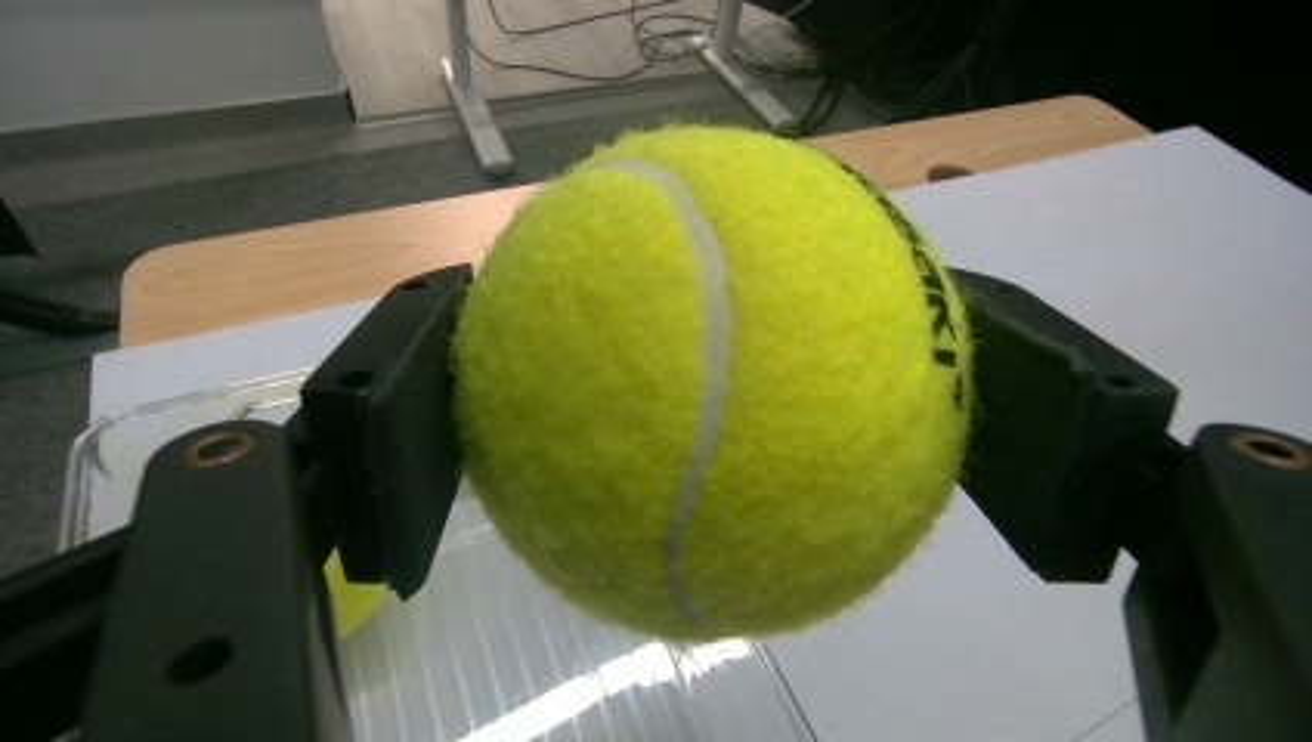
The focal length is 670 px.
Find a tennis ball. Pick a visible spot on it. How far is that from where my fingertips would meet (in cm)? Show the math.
Where the fingertips would meet: at (685, 342), depth ≈ 10.8 cm
Tennis ball: at (713, 332), depth ≈ 7.4 cm
Forward = object depth - fingertip depth = 7.4 - 10.8 = -3.4 cm
Right of the fingertips ≈ 0.2 cm
Down from the fingertips ≈ 0.0 cm
Total distance = sqrt(forward^2 + right^2 + down^2) = sqrt((-3.4)^2 + 0.2^2 + 0.0^2) = 3.4 cm
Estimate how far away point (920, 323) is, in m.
0.081
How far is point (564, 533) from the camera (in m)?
0.083
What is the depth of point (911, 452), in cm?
7.9
